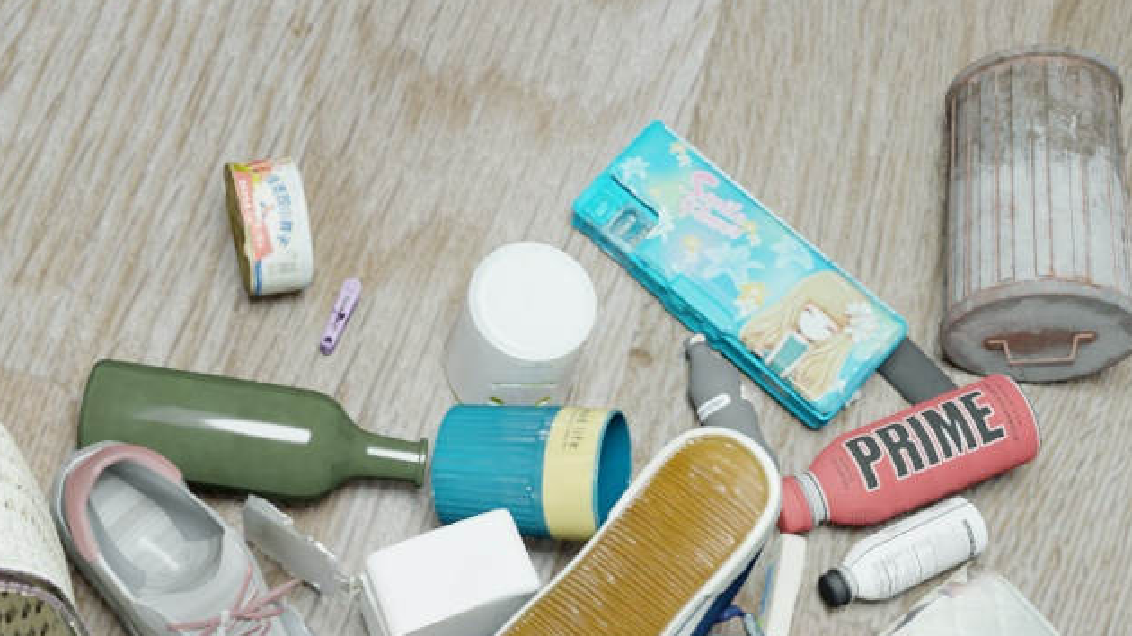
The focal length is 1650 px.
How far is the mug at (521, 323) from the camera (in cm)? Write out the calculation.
Edges: (521, 241), (520, 405)
Physical size ≈ 10.4 cm
Size in the image = √((521 - 520)² + (405 - 241)²) = 164 px
Depth = focal length × physical size / size in the image = 1650 × 10.4 / 164 = 104.6 cm
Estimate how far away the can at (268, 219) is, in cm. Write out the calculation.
Edges: (258, 160), (281, 296)
Physical size ≈ 8.8 cm
Size in the image = √((281 - 258)² + (296 - 160)²) = 138 px
Depth = focal length × physical size / size in the image = 1650 × 8.8 / 138 = 105.2 cm
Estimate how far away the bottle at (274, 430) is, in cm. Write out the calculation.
Edges: (79, 410), (427, 466)
Physical size ≈ 21.5 cm
Size in the image = √((427 - 79)² + (466 - 410)²) = 352 px
Depth = focal length × physical size / size in the image = 1650 × 21.5 / 352 = 100.8 cm
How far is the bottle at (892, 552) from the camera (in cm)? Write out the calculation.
Edges: (819, 595), (983, 518)
Physical size ≈ 11.7 cm
Size in the image = √((983 - 819)² + (595 - 518)²) = 181 px
Depth = focal length × physical size / size in the image = 1650 × 11.7 / 181 = 106.7 cm
